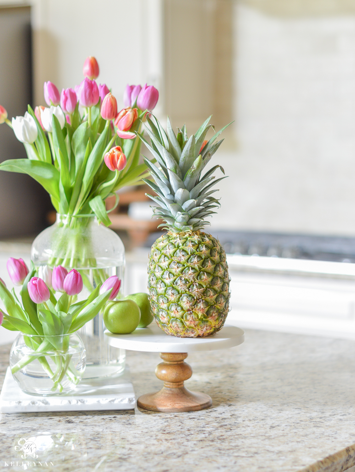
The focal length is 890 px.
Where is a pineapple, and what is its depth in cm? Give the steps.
Pixel: (186, 242)
Opposite edges: (169, 120), (191, 336)
Size in pixels = √((191 − 169)² + (336 − 120)²) = 217 px
Physical size ≈ 34.0 cm
Distance = focal length × physical size / size in pixels = 890 × 34.0 / 217 = 139.4 cm
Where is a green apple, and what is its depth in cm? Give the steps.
Pixel: (143, 308)
Opposite edges: (137, 293), (148, 324)
Size in pixels = √((148 − 137)² + (324 − 293)²) = 33 px
Physical size ≈ 5.4 cm
Distance = focal length × physical size / size in pixels = 890 × 5.4 / 33 = 145.6 cm
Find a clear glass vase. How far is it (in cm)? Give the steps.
Pixel: (94, 270)
Opposite edges: (70, 215), (110, 374)
Size in pixels = √((110 − 70)² + (374 − 215)²) = 164 px
Physical size ≈ 28.3 cm
Distance = focal length × physical size / size in pixels = 890 × 28.3 / 164 = 153.6 cm
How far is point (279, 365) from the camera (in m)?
1.686
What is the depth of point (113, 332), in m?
1.425
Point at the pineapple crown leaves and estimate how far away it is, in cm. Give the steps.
Pixel: (182, 175)
Opposite edges: (168, 117), (189, 231)
Size in pixels = √((189 − 168)² + (231 − 117)²) = 116 px
Physical size ≈ 18.2 cm
Distance = focal length × physical size / size in pixels = 890 × 18.2 / 116 = 139.6 cm
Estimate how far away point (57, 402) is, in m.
1.398
